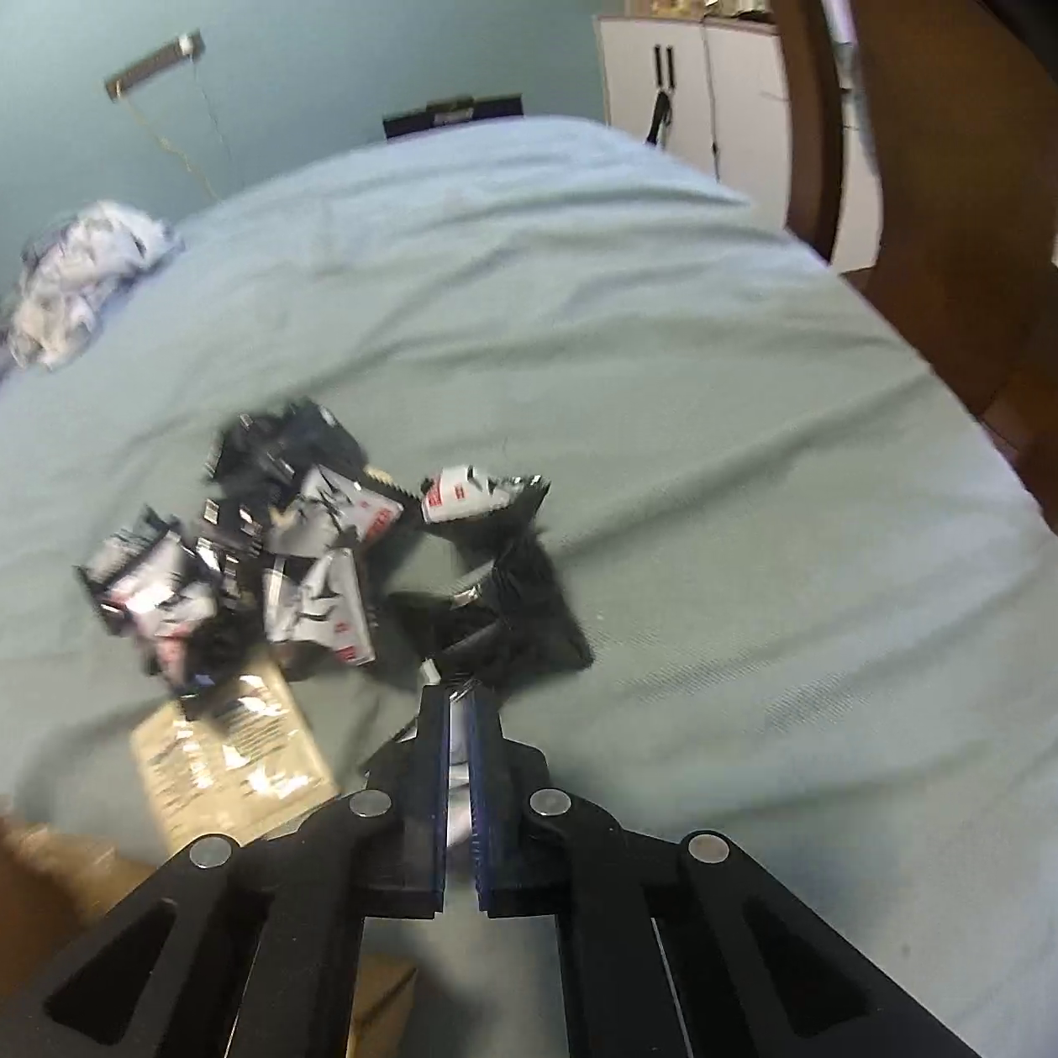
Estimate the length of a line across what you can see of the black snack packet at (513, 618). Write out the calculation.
Real size ≈ 5.4 cm
Edge pixels: (428, 659), (563, 595)
Apparent size = √((563 - 428)² + (659 - 595)²) = 149 px
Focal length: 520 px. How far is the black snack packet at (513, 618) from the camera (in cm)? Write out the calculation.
Distance = focal length · real size / apparent size = 520 · 5.4 / 149 = 18.8 cm
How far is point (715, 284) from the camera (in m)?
0.29
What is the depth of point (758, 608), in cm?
18.2
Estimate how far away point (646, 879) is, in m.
0.06
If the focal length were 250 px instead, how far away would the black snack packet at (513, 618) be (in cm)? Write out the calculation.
Distance = focal length · real size / apparent size = 250 · 5.4 / 149 = 9.1 cm
